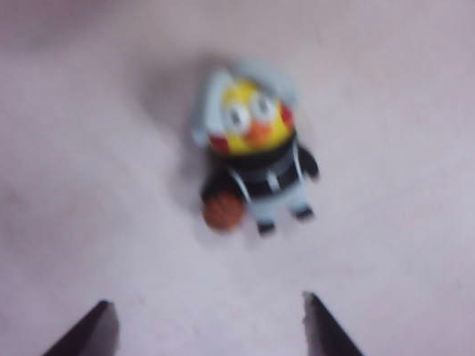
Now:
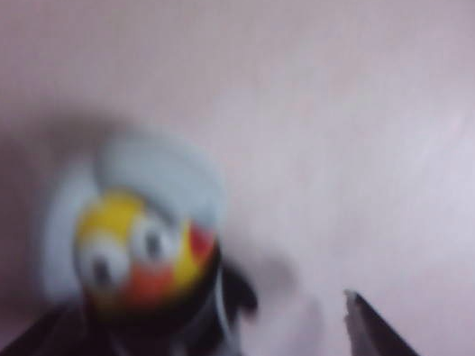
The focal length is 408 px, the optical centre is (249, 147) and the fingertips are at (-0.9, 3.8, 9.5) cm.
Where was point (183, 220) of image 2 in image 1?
[277, 100]
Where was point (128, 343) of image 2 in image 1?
[242, 171]
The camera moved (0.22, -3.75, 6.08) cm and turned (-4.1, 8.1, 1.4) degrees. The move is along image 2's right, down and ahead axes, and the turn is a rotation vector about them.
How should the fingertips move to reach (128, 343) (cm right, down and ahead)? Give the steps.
In image 1: (242, 171)
Lens distortion: small
Corrected for the turn = (242, 171) rotated by (4.1, -8.1, -1.4) degrees = (184, 143)
Parallax in y = 143 − 343 = -200 px
Pixels from centre = 143 − 147 = -4 px
Depth = (focal length × move down − pixels from centre × move ahead) / parallax = (408 × (-3.75) − (-4) × 6.08) / (-200) = (-1530 − (-24.32)) / (-200) = -1505.68 / (-200) = 7.5 cm
Right of the camera = (x − centre x) × depth / focal length = (128 − 249) × 7.5 / 408 = -2.2 cm
Down from the camera = (y − centre y) × depth / focal length = (343 − 147) × 7.5 / 408 = 3.6 cm
From the fingertips = (right, down, depth) − fingertips = (-2.2, 3.6, 7.5) − (-0.9, 3.8, 9.5) = (-1.3, -0.2, -2.0) cm
Between the fingers? maybe
